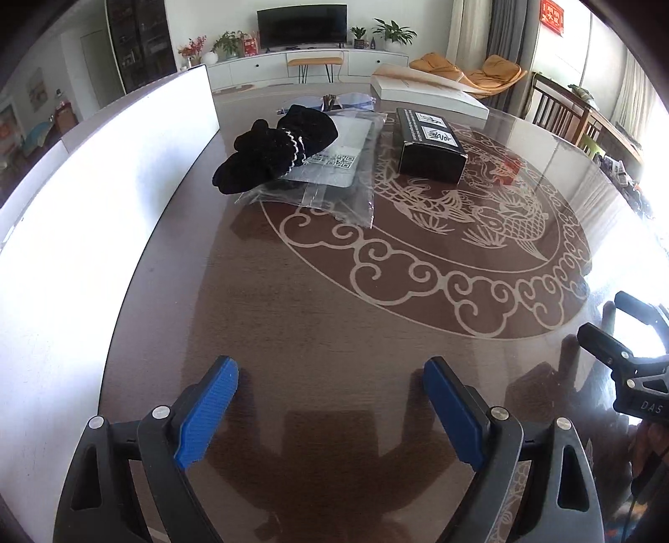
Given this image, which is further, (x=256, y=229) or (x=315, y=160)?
(x=315, y=160)

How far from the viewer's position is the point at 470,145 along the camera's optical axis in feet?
0.833

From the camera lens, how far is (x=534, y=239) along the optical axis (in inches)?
6.65

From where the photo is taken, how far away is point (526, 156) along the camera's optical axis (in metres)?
0.264

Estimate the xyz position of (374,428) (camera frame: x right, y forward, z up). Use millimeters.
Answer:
(22, 106, -64)

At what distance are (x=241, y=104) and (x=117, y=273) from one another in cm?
36.9

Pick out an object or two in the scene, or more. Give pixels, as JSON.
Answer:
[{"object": "white box wall", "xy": [83, 234]}, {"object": "clear plastic bag", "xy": [334, 178]}]

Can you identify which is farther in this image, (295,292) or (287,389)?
(295,292)

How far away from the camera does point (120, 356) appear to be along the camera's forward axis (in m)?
0.121

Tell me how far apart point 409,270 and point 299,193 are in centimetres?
9.2

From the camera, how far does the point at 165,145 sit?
0.562 feet

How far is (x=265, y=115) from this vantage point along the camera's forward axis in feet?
0.963

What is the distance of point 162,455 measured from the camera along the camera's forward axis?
48mm

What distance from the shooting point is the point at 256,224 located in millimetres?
173

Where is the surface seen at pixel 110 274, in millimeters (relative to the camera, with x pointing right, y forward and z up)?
(-145, 127, 10)

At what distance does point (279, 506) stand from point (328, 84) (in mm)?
591

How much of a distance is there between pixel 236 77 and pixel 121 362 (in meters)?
2.959

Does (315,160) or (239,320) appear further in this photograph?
(315,160)
